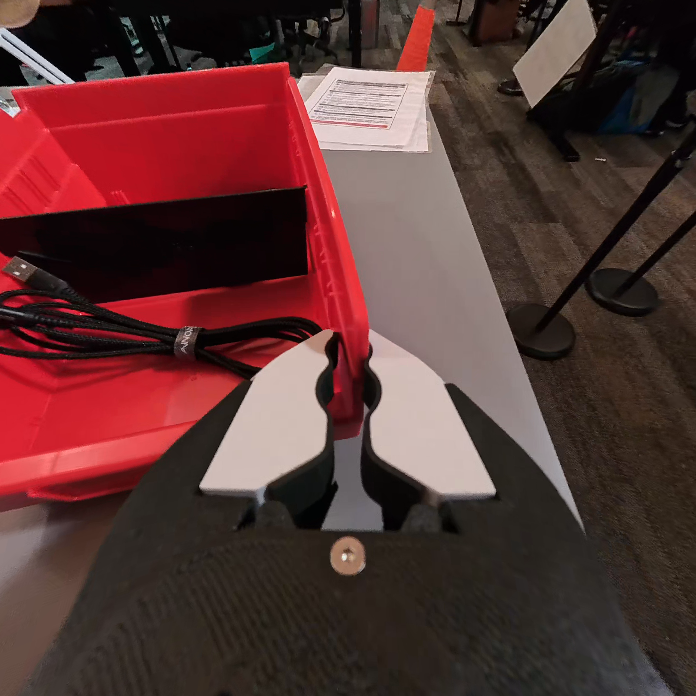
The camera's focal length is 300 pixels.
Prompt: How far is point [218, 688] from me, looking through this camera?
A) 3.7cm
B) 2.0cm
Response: A)

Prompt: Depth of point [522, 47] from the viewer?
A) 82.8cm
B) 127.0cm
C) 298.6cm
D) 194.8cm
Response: C)

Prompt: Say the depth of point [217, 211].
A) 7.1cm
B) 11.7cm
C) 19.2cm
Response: C)

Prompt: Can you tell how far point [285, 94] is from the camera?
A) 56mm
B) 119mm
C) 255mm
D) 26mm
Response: C)

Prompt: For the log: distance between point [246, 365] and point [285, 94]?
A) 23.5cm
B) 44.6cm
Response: A)

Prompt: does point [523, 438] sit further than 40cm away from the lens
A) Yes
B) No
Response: B)

